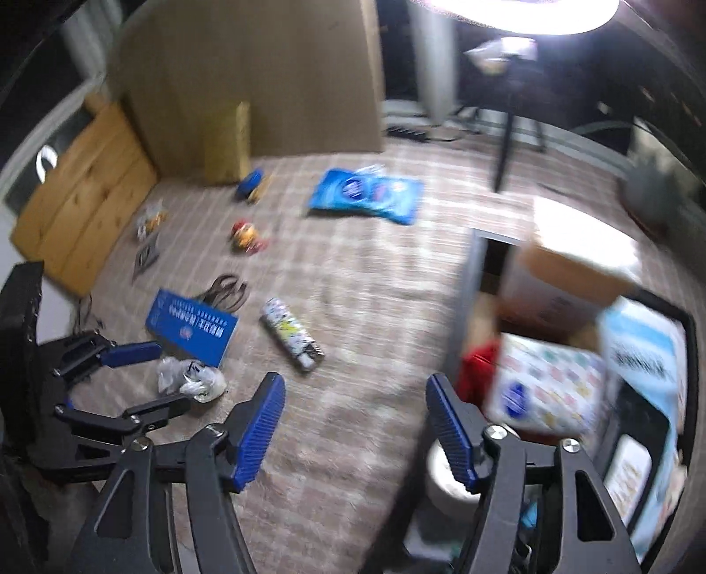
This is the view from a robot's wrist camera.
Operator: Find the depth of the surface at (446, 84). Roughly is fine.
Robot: The camera is 31 centimetres from the surface at (446, 84).
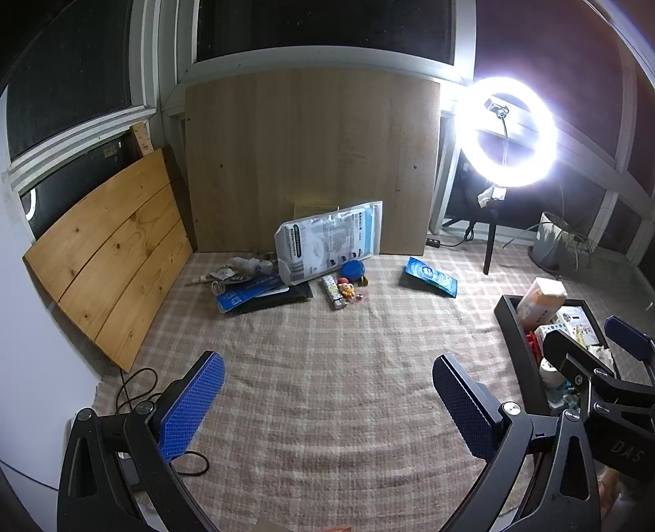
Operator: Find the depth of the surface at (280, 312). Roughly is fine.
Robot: The camera is 44 centimetres from the surface at (280, 312).
